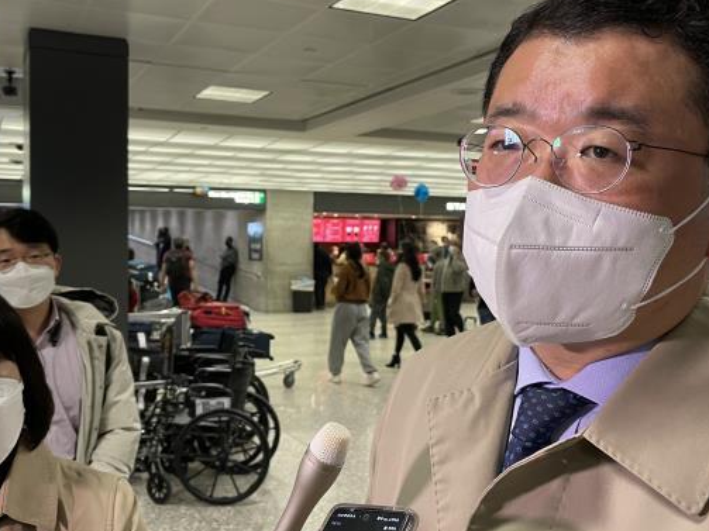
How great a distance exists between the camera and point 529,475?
2.63 ft

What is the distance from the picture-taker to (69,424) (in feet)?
8.03

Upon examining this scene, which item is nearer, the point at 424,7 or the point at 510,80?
the point at 510,80

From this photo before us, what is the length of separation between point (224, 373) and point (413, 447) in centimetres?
455

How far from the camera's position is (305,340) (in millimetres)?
12822

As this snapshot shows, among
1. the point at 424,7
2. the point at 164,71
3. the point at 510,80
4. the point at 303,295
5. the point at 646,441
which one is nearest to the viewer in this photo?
the point at 646,441

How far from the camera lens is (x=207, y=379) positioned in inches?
213

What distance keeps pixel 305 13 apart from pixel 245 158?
8543 mm

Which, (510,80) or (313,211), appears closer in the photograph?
(510,80)

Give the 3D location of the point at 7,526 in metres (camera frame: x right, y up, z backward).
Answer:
(-0.58, -0.44, -1.22)

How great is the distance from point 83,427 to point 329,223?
1902 cm

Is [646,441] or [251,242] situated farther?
[251,242]

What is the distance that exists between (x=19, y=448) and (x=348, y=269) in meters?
6.99

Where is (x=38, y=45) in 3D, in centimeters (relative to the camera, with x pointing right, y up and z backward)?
(-246, 171, -570)

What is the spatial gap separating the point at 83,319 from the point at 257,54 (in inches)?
171

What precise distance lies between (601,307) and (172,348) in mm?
5608

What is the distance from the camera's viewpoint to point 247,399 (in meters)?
5.65

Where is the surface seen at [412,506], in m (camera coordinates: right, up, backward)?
(0.07, -0.31, -0.95)

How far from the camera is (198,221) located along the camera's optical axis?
23.3 m

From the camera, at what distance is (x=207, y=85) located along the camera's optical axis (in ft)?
25.7

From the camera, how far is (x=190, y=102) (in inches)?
348

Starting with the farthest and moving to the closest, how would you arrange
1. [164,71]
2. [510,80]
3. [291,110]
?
[291,110]
[164,71]
[510,80]

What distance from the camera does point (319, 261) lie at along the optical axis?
19.3m
